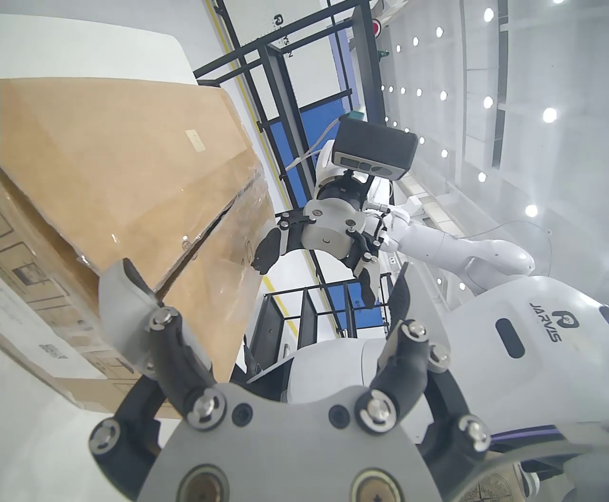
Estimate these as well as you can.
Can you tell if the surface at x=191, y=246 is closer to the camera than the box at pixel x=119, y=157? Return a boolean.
False
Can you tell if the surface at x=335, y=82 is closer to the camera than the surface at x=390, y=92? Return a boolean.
True
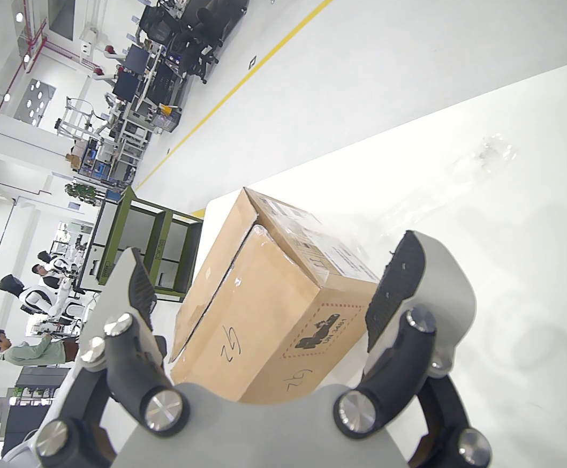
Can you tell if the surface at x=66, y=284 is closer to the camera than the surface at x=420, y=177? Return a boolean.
False
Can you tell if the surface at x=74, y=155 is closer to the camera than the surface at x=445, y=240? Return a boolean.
False
